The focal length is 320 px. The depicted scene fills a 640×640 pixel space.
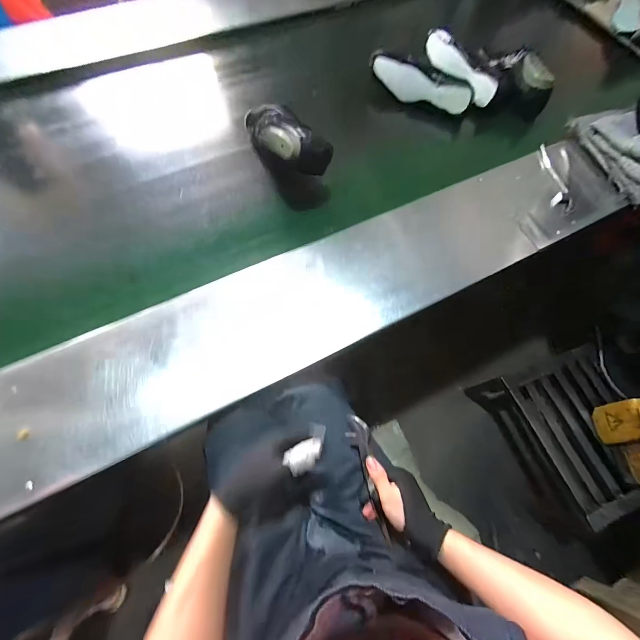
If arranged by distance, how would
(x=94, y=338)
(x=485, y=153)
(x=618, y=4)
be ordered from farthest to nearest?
1. (x=618, y=4)
2. (x=485, y=153)
3. (x=94, y=338)

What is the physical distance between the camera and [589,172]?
0.792 metres

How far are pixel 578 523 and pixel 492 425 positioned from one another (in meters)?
0.365

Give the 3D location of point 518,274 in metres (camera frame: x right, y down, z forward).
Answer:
(0.703, -0.160, 1.140)

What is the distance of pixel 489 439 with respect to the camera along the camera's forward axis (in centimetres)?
125.2

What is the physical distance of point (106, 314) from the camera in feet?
2.080

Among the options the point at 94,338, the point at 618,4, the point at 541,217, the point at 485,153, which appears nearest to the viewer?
the point at 94,338

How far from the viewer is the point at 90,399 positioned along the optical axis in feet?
1.697

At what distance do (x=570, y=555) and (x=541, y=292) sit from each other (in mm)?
870

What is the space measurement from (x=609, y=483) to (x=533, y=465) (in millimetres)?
223

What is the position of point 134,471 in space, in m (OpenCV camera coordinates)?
(-0.577, 0.472, 1.000)

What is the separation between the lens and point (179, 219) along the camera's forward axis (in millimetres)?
697

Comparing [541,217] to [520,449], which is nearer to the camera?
[541,217]

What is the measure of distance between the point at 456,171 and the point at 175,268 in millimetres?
856

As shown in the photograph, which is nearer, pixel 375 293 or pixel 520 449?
pixel 375 293

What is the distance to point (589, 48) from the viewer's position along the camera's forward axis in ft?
3.551

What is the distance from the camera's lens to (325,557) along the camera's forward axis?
1.668 feet

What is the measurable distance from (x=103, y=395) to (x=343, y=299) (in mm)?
444

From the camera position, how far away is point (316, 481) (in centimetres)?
53.8

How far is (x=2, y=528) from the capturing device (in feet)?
2.009

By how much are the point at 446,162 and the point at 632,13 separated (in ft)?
2.753

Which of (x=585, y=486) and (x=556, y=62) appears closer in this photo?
(x=585, y=486)

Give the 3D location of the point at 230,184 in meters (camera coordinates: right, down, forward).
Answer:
(-0.206, -0.310, 0.737)
